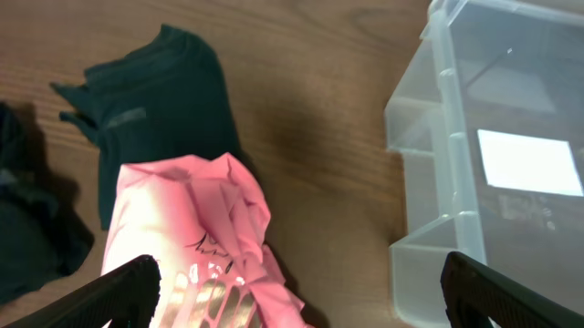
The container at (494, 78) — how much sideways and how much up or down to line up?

Right by 21 cm, up by 2 cm

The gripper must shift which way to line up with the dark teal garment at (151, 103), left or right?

Left

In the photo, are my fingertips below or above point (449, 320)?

Above

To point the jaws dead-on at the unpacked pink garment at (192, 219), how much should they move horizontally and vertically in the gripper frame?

Left by 7 cm, down by 5 cm

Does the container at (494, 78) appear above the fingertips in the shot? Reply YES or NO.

YES

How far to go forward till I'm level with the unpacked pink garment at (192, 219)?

10 cm

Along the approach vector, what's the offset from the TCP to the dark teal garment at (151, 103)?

20 cm

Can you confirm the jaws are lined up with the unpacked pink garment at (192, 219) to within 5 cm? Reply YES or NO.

NO

